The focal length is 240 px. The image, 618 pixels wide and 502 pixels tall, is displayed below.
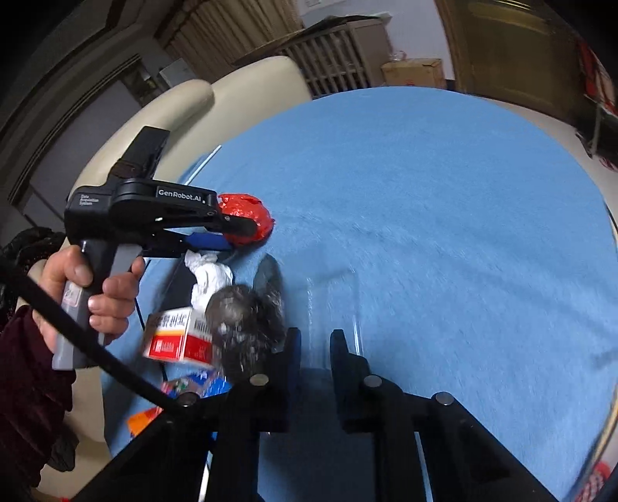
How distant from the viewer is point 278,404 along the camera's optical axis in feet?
0.24

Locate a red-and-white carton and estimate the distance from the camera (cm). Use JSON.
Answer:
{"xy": [178, 336], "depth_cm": 17.1}

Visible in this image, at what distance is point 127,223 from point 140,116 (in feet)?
1.76

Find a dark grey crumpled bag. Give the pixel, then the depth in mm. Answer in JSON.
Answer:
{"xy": [247, 313], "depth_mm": 155}

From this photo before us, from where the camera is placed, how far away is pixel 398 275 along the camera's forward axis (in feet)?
0.58

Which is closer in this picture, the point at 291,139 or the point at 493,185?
the point at 493,185

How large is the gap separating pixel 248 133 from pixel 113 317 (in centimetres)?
55.0

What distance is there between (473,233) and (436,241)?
3.6 cm

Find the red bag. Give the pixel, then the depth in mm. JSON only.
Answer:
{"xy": [247, 212], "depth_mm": 239}

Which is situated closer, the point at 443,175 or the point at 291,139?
the point at 443,175

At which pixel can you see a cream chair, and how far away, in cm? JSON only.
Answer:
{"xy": [174, 104], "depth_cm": 43.1}

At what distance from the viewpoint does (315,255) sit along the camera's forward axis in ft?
0.72

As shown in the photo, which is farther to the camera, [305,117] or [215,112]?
[215,112]

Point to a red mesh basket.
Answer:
[601, 477]

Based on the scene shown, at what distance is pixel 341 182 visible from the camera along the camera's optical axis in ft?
0.86

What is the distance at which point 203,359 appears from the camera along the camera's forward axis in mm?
172

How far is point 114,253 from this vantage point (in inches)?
5.70

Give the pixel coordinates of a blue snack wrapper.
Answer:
(209, 386)

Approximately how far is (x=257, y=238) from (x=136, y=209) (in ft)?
0.44

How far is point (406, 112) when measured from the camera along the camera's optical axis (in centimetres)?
30.6

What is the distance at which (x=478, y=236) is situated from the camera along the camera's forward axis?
0.532ft

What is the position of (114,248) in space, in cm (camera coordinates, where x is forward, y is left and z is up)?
(14.5, 16.4, 2.0)

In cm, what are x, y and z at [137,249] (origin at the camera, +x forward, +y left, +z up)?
(16.2, 15.0, 1.9)
